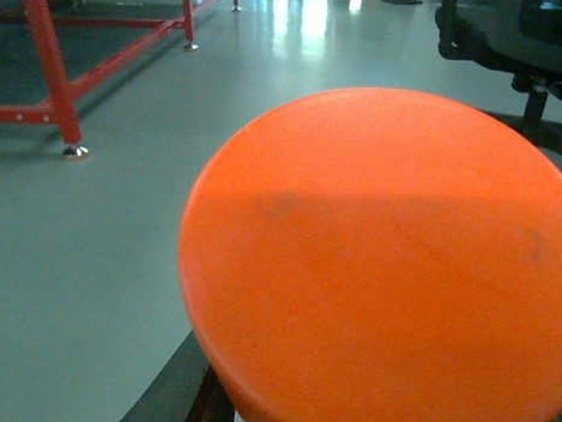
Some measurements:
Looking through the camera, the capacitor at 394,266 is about 61 millimeters away.
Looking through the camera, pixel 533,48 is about 1032 millimeters away.
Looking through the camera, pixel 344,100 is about 67 millimeters away.
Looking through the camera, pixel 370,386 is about 62 millimeters away.
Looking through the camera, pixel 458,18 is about 1229 millimeters away.
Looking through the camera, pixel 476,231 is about 61 millimeters away.
